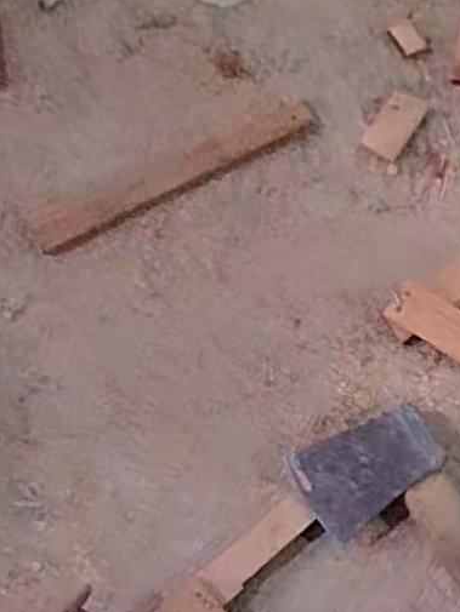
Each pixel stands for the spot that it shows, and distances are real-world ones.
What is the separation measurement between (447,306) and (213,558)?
27.8 cm

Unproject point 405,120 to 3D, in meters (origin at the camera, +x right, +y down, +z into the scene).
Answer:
(0.160, -0.165, 0.712)

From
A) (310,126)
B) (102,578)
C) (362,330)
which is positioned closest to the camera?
(102,578)

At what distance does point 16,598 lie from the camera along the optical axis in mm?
561

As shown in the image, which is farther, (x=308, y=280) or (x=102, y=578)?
(x=308, y=280)

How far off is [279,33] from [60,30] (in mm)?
199

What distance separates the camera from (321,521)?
1.831ft

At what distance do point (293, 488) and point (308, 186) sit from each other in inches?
10.60

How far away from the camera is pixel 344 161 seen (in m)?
0.696

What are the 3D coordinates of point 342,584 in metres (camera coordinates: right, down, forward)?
(0.084, 0.207, 0.550)

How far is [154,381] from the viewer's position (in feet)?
2.049

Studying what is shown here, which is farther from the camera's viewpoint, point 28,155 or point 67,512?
point 28,155

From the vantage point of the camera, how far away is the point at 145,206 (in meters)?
0.680

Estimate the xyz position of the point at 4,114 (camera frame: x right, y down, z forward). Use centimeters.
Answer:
(-19.3, -16.2, 71.5)

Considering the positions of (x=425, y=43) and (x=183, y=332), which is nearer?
(x=183, y=332)

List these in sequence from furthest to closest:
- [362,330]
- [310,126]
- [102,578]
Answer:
[310,126] → [362,330] → [102,578]

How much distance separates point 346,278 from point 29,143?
29.4 cm

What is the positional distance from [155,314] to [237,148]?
16.6 cm

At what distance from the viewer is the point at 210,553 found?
0.563 meters

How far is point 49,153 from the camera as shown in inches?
27.42

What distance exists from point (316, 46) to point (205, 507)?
17.09 inches

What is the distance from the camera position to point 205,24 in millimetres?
757

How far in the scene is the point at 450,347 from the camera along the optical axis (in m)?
0.623
